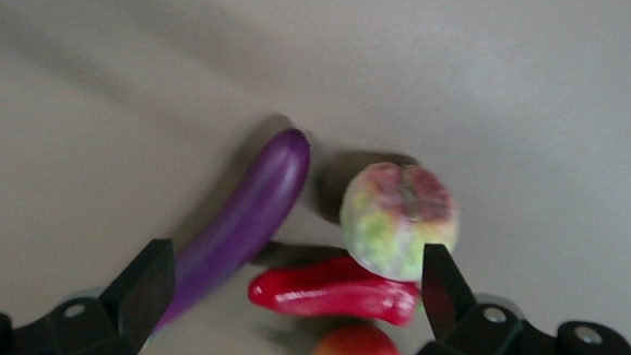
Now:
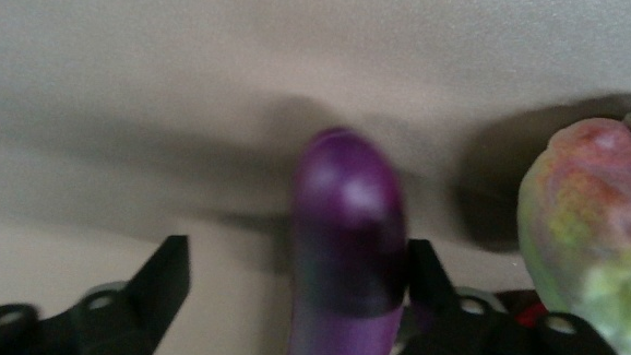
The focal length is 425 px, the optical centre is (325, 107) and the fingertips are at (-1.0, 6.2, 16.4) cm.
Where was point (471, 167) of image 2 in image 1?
[329, 170]
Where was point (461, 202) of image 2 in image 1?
[320, 188]
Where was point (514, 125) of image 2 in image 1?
[355, 155]
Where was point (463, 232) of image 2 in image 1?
[316, 204]
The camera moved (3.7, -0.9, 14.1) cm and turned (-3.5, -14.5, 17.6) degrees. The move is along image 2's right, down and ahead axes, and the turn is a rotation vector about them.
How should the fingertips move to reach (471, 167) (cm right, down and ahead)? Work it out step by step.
Same point in image 1: (329, 170)
Lens distortion: small
Without the rotation = (329, 170) rotated by (3.5, 14.5, -17.6) degrees = (453, 125)
Parallax in y = 125 - 167 = -42 px
Pixels from centre = 125 - 107 = 18 px
Depth = (focal length × move down - pixels from centre × move ahead) / parallax = (425 × (-0.9) - 18 × 14.1) / (-42) = (-382.5 - 253.8) / (-42) = -636.3 / (-42) = 15.1 cm
Right of the camera = (x - centre x) × depth / focal length = (471 - 325) × 15.1 / 425 = 5.2 cm
Down from the camera = (y - centre y) × depth / focal length = (167 - 107) × 15.1 / 425 = 2.1 cm
Offset = (right, down, depth) - fingertips = (5.2, 2.1, 15.1) - (-1.0, 6.2, 16.4) = (6.2, -4.1, -1.3) cm
Between the fingers? no
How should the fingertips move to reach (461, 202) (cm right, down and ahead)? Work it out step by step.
Same point in image 1: (320, 188)
Lens distortion: small
Without the rotation = (320, 188) rotated by (3.5, 14.5, -17.6) degrees = (449, 145)
Parallax in y = 145 - 202 = -57 px
Pixels from centre = 145 - 107 = 38 px
Depth = (focal length × move down - pixels from centre × move ahead) / parallax = (425 × (-0.9) - 38 × 14.1) / (-57) = (-382.5 - 535.8) / (-57) = -918.3 / (-57) = 16.1 cm
Right of the camera = (x - centre x) × depth / focal length = (461 - 325) × 16.1 / 425 = 5.2 cm
Down from the camera = (y - centre y) × depth / focal length = (202 - 107) × 16.1 / 425 = 3.6 cm
Offset = (right, down, depth) - fingertips = (5.2, 3.6, 16.1) - (-1.0, 6.2, 16.4) = (6.2, -2.6, -0.3) cm
Between the fingers? no
